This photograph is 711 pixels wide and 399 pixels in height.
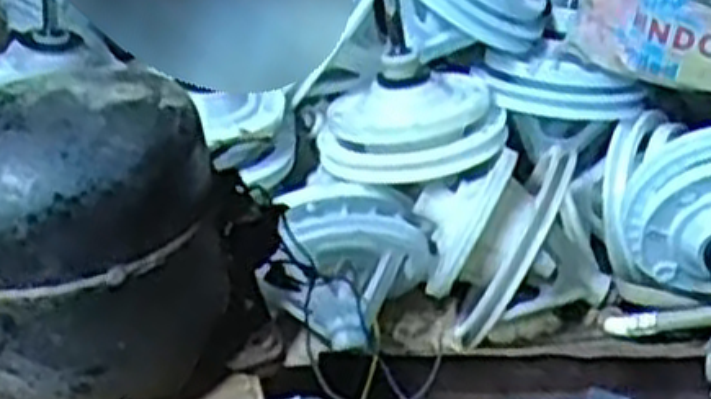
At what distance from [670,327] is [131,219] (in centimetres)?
43.7

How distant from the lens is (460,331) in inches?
36.10

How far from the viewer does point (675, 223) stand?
0.84 metres

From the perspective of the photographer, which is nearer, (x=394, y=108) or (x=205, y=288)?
(x=205, y=288)

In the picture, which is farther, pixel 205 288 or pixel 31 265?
pixel 205 288

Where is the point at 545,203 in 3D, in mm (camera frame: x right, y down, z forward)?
(135, 3, 833)

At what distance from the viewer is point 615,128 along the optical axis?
3.120 feet

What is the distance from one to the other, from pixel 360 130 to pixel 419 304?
0.15 m

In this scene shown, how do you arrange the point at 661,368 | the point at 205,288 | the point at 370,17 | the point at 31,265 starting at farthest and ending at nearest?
1. the point at 370,17
2. the point at 661,368
3. the point at 205,288
4. the point at 31,265

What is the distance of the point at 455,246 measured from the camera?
2.930ft

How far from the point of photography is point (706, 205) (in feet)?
2.74

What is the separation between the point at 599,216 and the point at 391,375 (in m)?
0.26

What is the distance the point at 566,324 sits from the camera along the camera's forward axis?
91.9 cm

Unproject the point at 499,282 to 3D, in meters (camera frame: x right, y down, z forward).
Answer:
(0.106, 0.061, 0.860)

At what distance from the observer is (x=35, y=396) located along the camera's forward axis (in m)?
0.65

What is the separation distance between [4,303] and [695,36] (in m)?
0.51

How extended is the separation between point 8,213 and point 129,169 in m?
0.06

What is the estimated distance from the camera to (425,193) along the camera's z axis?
909 mm

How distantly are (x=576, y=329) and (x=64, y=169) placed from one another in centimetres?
47.0

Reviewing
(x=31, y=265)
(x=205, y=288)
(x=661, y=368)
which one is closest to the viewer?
(x=31, y=265)

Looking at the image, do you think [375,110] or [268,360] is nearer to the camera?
[268,360]

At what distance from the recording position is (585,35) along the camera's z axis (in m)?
0.93

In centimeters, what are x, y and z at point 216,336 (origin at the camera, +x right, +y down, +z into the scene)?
(-7.9, 7.9, 68.7)
